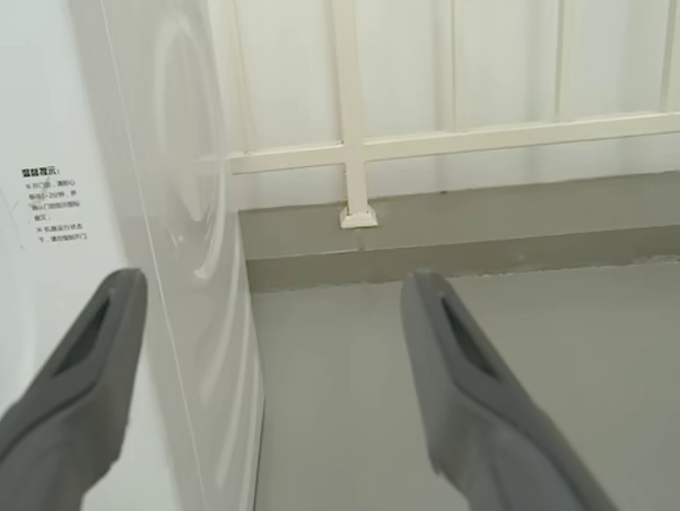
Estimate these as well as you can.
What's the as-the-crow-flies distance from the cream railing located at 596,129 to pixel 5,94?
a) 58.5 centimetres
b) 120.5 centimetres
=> b
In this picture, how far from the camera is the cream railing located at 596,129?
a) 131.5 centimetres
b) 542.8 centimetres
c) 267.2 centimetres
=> a
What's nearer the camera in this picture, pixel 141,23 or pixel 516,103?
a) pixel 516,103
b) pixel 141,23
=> b
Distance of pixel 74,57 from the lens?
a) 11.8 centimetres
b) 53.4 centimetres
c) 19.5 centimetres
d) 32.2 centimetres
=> d
